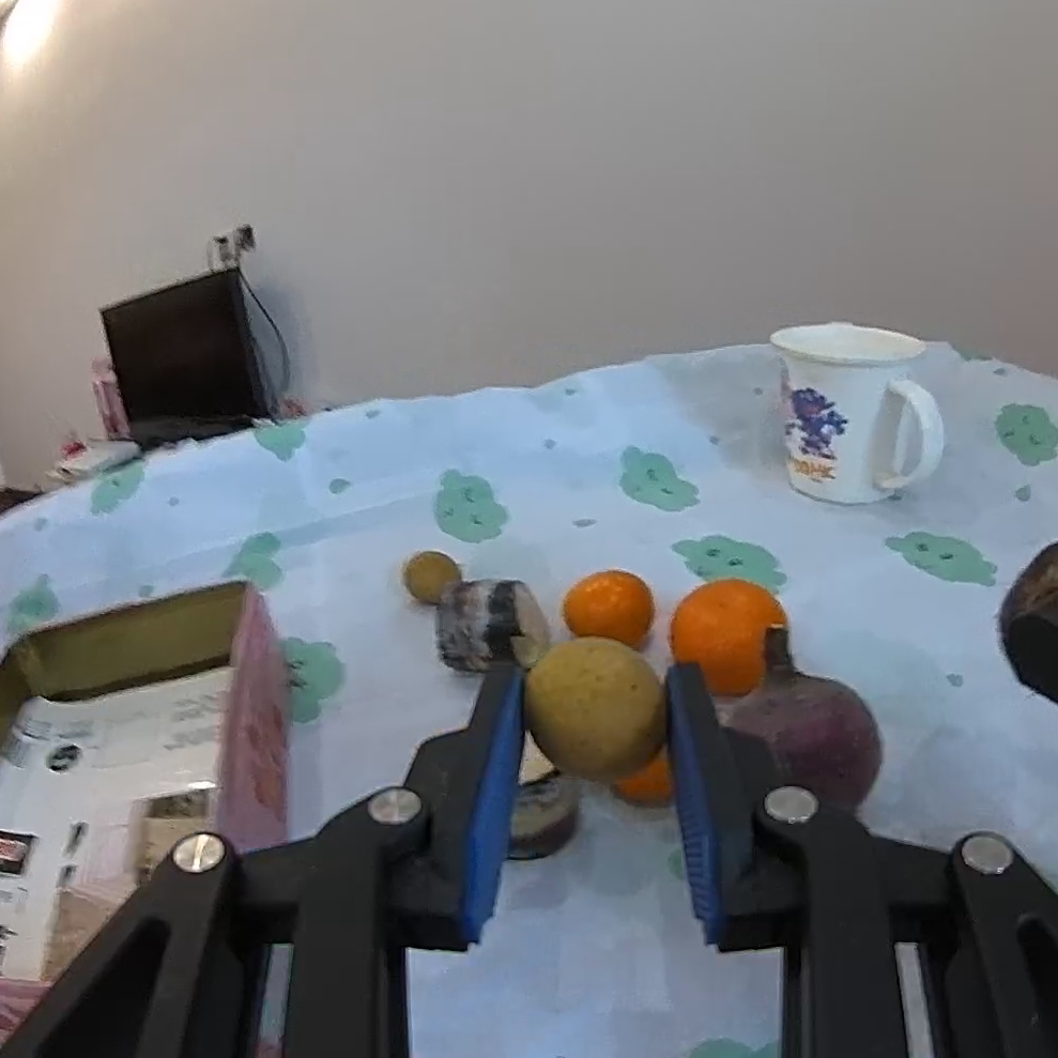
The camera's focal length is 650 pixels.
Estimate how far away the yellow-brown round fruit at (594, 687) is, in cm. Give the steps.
Real size ≈ 2.5 cm
Endpoints: (594, 638), (594, 780)
Apparent size = 780 - 638 = 142 px
Distance = focal length · real size / apparent size = 650 · 2.5 / 142 = 11.4 cm
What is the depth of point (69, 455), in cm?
184.4
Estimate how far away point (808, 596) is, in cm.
29.7
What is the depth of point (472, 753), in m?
0.090
